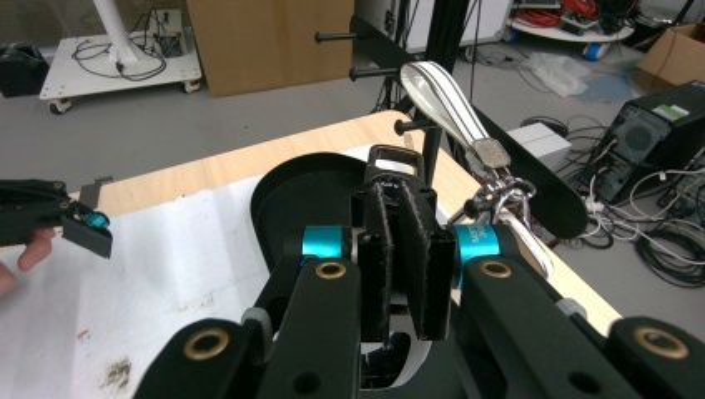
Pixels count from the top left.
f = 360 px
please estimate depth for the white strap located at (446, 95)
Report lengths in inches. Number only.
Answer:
7.4
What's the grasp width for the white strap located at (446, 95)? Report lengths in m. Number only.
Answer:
0.019
